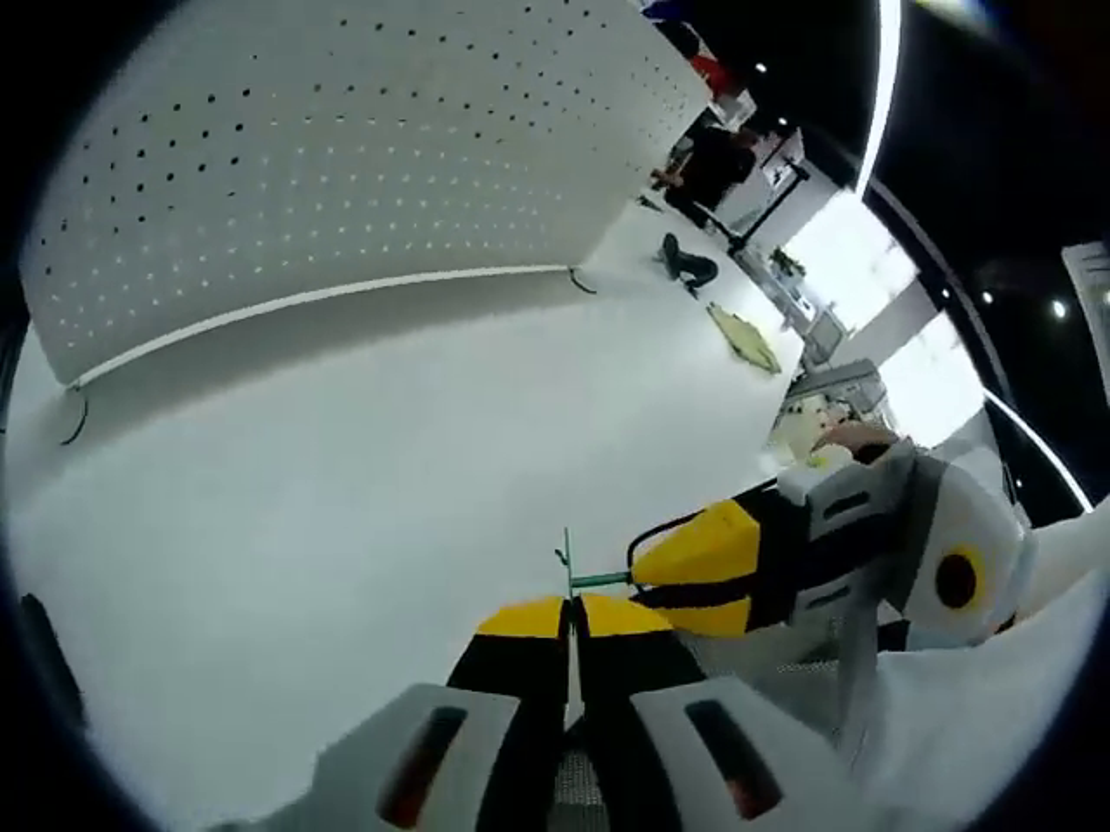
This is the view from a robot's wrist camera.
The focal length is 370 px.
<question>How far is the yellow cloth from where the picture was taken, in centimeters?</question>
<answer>84.8 cm.</answer>
